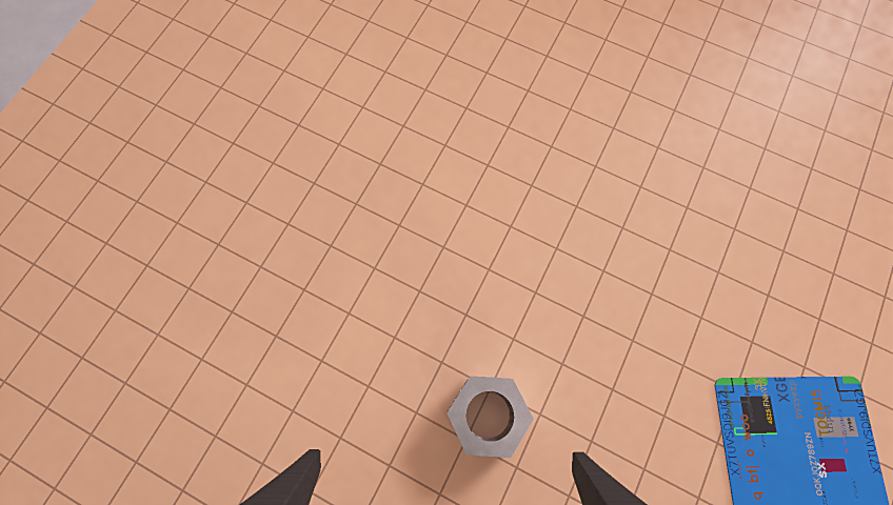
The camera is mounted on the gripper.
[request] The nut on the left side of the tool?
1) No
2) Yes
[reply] 1
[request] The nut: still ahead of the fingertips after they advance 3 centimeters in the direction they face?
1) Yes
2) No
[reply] 2
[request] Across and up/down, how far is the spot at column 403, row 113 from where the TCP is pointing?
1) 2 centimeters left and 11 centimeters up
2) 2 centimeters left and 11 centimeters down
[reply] 1
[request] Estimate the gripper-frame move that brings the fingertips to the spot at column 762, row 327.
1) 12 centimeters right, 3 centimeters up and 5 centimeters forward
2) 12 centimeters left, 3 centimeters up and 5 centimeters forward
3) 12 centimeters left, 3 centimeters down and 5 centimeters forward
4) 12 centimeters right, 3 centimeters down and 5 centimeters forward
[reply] 1
